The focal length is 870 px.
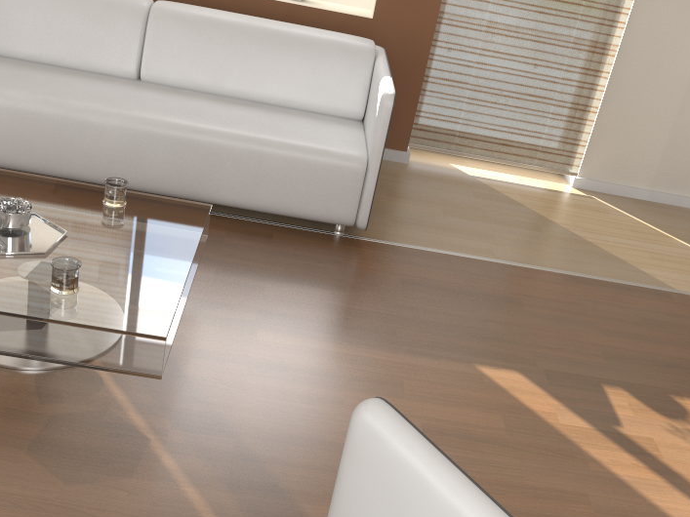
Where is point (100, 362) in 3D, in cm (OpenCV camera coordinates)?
(-63, 27, 222)

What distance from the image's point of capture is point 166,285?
2.43 metres

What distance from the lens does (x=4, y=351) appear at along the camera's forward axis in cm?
221

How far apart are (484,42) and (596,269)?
4.67 feet

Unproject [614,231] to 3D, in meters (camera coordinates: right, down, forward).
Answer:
(1.37, -0.14, 4.41)

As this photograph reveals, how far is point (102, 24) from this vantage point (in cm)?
387

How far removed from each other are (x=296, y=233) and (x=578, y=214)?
66.6 inches

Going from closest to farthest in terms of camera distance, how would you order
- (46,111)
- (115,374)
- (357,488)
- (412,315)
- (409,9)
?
(357,488)
(115,374)
(412,315)
(46,111)
(409,9)

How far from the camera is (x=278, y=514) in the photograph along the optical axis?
7.00 feet

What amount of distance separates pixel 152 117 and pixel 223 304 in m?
0.94

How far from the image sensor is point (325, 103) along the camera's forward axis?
3983 mm

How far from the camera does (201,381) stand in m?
2.57

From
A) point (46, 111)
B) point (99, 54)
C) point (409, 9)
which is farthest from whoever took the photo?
point (409, 9)

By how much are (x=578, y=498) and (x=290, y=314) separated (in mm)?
1139

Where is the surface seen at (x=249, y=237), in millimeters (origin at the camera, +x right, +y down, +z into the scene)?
(-391, -86, 3528)

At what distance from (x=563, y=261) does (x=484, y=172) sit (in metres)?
1.11

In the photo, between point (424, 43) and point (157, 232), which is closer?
point (157, 232)

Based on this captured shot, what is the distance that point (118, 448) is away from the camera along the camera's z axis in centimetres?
224

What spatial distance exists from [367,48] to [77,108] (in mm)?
1353

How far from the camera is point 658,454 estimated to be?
8.82ft

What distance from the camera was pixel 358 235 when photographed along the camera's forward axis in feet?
12.3

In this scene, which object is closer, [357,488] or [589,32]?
[357,488]

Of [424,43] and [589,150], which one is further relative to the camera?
[589,150]
